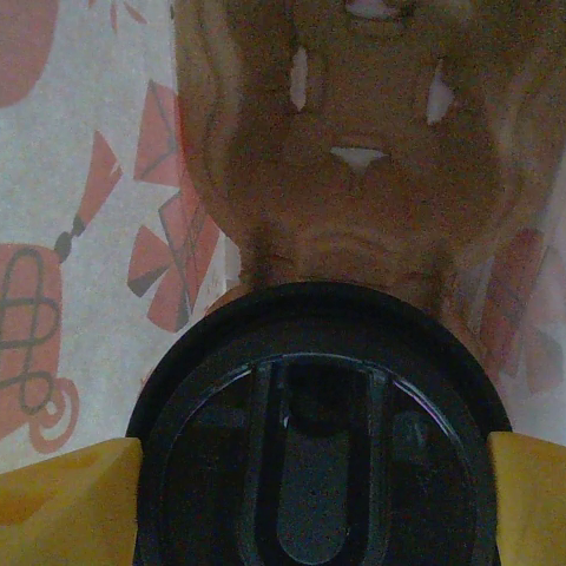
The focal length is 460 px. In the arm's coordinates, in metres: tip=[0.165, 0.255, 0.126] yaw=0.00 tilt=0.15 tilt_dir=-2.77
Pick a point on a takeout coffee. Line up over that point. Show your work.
Takeout coffee: at (314, 460)
Where the gripper would land: (314, 457)
Error right in the image ≈ 0.000 m
Error up in the image ≈ 0.006 m
Image right, in the arm's axes = (cos(yaw), sin(yaw)) = (cos(0.00), sin(0.00)) = (1.000, 0.000)
Image up, in the arm's axes = (-sin(yaw), cos(yaw)) = (0.000, 1.000)
Move = error right × image right + error up × image up = 0.000 × (1.000, 0.000) + 0.006 × (0.000, 1.000) = (0.000, 0.006) m
New position = tip + move = (0.165, 0.255) + (0.000, 0.006) = (0.165, 0.261) m
Length of the move = √(0.000² + 0.006²) = 0.006 m
Lined up before the move (within 0.02 m)? 0.006 < 0.02, so yes
